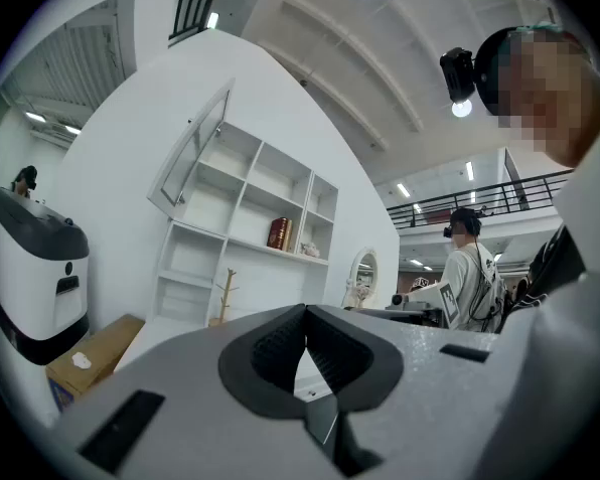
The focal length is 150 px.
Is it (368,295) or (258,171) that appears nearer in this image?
(258,171)

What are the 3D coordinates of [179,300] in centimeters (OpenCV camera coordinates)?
(-70.0, 36.0, 72.8)

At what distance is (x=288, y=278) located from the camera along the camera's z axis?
1.122 m

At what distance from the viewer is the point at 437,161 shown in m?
3.422

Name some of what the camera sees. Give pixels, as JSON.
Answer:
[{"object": "glass door", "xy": [190, 153]}]

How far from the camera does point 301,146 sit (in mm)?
1295

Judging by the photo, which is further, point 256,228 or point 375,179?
point 375,179

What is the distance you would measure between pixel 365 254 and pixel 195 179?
5.611 ft

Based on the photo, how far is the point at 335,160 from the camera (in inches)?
61.20

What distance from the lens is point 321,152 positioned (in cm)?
143.9

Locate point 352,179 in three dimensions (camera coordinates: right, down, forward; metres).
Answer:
(0.643, -0.733, 1.703)

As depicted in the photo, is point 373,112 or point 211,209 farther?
point 373,112

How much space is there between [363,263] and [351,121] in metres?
4.788

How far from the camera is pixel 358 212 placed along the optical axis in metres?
1.698

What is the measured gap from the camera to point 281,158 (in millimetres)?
962

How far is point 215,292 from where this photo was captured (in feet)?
2.766

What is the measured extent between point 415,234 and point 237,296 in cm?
446.7

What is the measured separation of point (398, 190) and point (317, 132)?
5.385 meters
